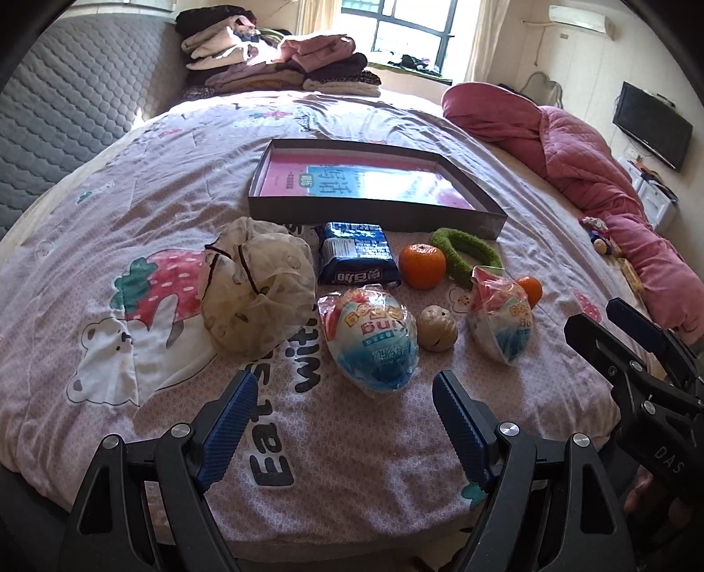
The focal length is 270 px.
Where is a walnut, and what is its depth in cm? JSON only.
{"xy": [437, 329], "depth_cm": 17.7}
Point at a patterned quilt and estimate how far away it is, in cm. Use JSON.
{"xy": [132, 273], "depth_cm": 18.4}
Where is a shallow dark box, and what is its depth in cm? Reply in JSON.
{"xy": [374, 211], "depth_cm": 26.0}
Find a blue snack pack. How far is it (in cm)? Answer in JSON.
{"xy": [357, 258], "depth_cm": 20.1}
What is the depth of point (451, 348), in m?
0.19
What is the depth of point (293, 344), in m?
0.18
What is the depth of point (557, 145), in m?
0.55
